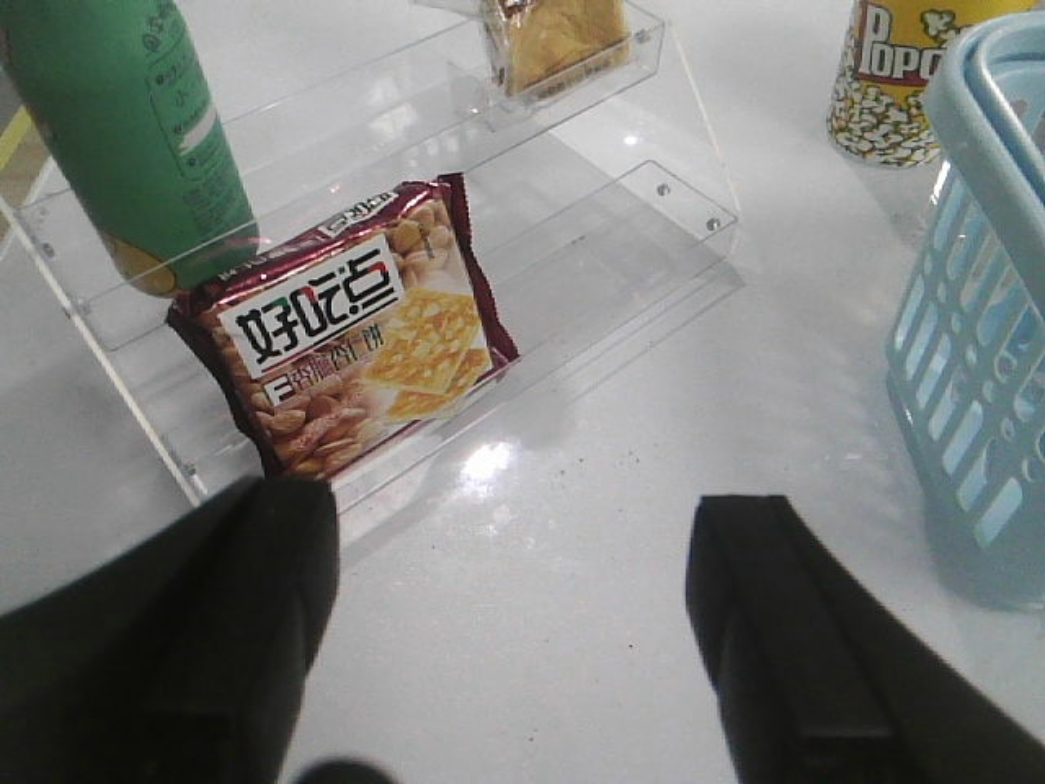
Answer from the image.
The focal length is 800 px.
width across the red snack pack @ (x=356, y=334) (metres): 0.13
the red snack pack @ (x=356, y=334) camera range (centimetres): 37
